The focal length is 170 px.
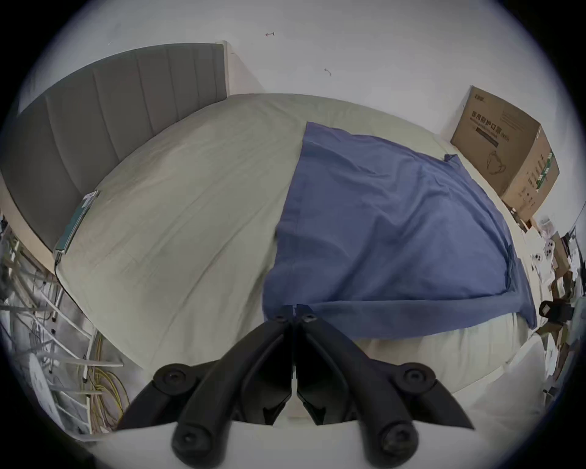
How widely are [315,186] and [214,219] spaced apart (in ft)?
0.46

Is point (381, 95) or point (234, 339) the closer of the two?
point (234, 339)

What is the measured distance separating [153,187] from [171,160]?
0.09 meters

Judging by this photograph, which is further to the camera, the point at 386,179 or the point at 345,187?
the point at 386,179

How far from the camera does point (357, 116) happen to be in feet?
1.78

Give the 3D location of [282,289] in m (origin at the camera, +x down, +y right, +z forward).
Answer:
(0.048, -0.010, 0.147)

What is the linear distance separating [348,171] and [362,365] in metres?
0.28

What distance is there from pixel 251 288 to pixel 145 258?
5.33 inches

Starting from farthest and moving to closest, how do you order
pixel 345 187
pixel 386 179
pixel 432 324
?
pixel 386 179 > pixel 345 187 > pixel 432 324

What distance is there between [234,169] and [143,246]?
0.18 metres

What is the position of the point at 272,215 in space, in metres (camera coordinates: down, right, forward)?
(-0.024, -0.025, 0.201)

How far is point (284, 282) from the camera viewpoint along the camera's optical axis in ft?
0.49

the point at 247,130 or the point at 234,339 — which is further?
the point at 247,130

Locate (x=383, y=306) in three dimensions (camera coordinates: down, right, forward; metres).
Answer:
(0.064, 0.081, 0.135)

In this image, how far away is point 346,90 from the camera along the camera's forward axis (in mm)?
728

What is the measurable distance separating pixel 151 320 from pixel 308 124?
0.48 m

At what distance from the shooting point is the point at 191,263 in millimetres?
157

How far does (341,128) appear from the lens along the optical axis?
0.41 m

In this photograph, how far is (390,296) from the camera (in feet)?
0.49

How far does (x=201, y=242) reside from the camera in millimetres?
172

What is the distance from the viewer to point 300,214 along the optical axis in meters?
0.20

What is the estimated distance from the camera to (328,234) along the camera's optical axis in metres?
0.18

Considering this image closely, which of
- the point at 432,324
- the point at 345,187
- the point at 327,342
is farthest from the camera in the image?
the point at 345,187
